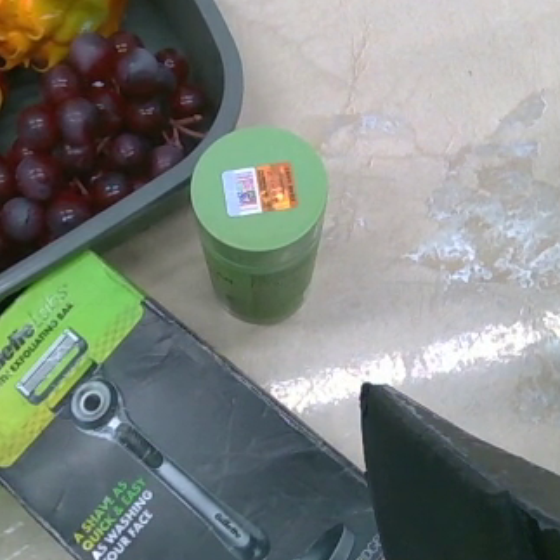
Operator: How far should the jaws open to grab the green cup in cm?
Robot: 4.3 centimeters
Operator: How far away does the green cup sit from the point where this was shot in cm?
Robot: 24.2 centimeters, roughly.
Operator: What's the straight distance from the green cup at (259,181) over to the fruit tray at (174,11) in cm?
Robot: Around 15.5 centimeters, point to point.
